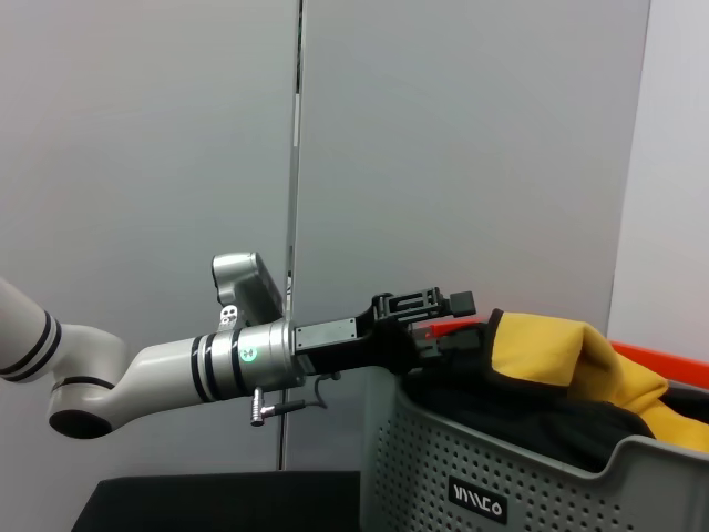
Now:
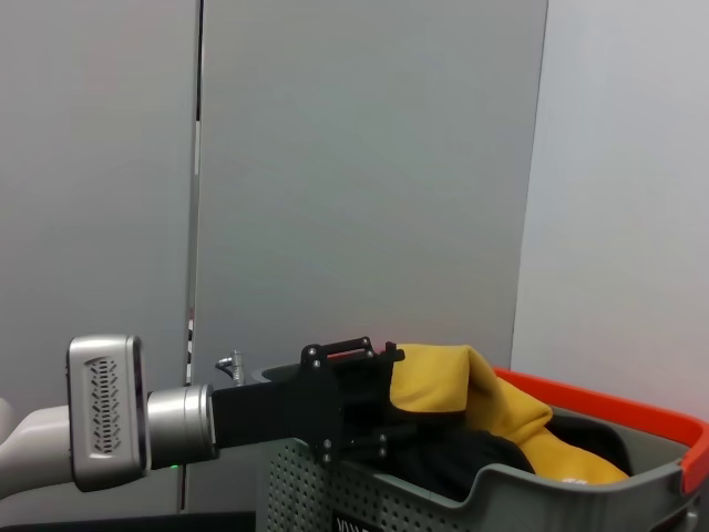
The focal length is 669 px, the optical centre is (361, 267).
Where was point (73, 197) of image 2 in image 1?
[181, 164]
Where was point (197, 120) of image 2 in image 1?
[298, 85]
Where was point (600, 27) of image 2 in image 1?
out of view
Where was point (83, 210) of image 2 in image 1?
[190, 176]
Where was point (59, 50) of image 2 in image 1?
[166, 16]
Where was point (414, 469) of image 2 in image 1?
[537, 439]
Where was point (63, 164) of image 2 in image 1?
[171, 131]
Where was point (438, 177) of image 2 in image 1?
[537, 140]
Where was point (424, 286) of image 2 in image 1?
[520, 252]
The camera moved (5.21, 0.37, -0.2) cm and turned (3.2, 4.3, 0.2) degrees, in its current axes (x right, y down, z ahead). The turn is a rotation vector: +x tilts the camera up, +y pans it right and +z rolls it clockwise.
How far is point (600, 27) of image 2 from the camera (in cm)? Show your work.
Same point in image 1: out of view, so can't triangulate
Depth ≈ 77.4 cm
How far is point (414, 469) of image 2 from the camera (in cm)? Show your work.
Same point in image 1: (537, 439)
Lens distortion: small
Without the rotation = (537, 439) rotated by (-3.2, -4.3, -0.2) degrees = (487, 476)
Shift in x = 487 - 414 = 73 px
Pixels from centre = 487 - 361 = 126 px
Depth = (focal length * move right - pixels from centre * move ahead) / shift = (669 * 5.21 - 126 * (-0.2)) / 73 = (3485.49 - (-25.2)) / 73 = 3510.69 / 73 = 48.1 cm
